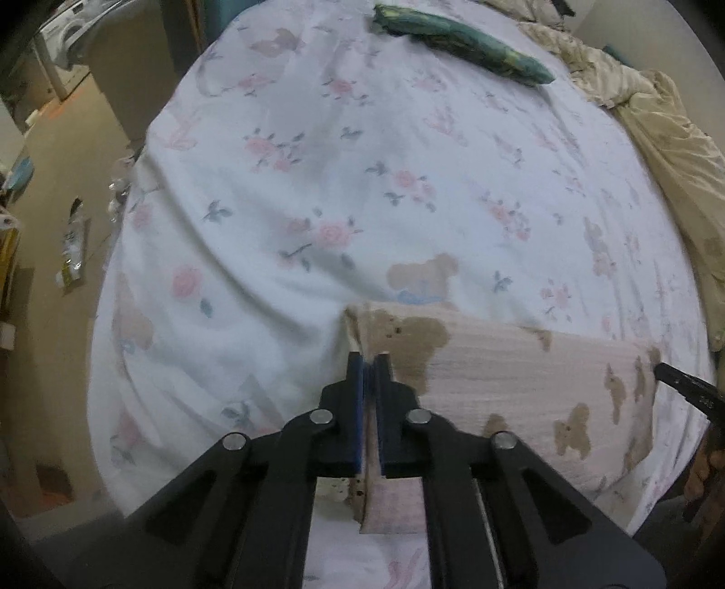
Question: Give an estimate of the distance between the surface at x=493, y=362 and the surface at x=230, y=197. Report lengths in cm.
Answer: 19.4

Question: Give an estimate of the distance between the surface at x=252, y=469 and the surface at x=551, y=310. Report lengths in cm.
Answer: 23.0

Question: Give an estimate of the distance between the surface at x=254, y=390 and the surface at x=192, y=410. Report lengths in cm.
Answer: 3.8

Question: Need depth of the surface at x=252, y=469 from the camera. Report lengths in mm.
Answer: 62

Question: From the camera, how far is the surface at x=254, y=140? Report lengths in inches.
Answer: 7.2

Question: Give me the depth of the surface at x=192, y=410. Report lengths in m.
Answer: 0.118

